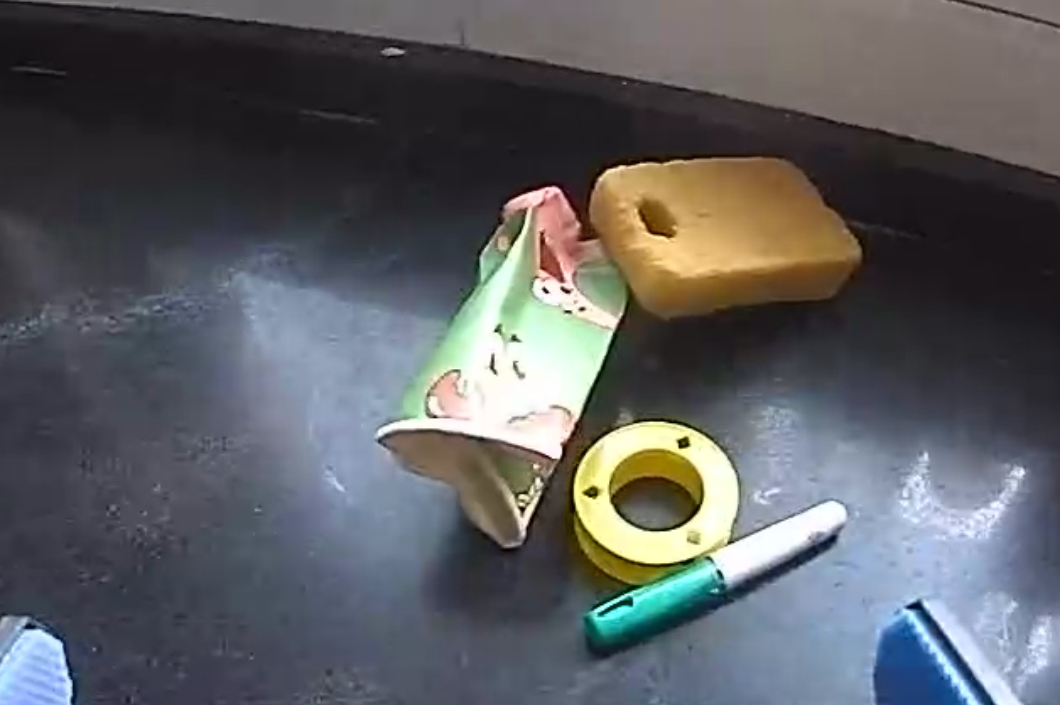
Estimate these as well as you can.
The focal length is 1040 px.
If an object at the centre and the yellow sponge were listed from right to left, would the yellow sponge be listed before or after the centre object? Before
Want the yellow sponge closer to the image centre? Push it from which side, left or right? Right
